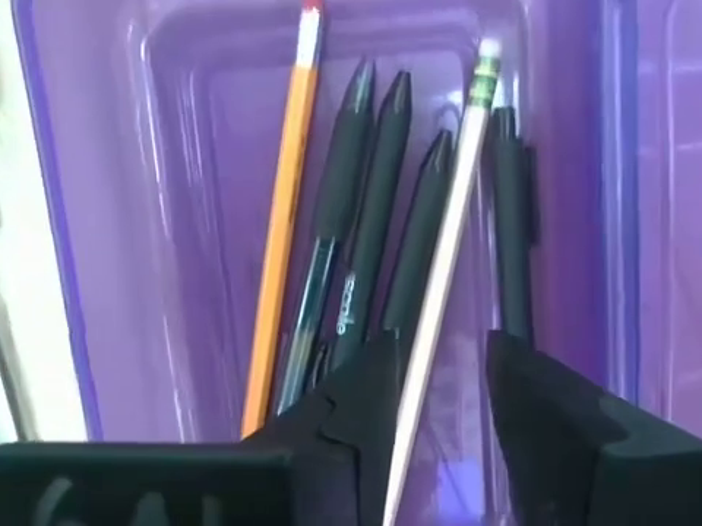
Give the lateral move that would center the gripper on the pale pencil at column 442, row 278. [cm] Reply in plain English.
0.4 centimetres to the right to line up with the pale pencil at column 442, row 278.
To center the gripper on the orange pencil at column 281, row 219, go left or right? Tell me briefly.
Left, no doubt.
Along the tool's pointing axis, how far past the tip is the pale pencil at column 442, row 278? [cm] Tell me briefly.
Still 3.9 centimetres.
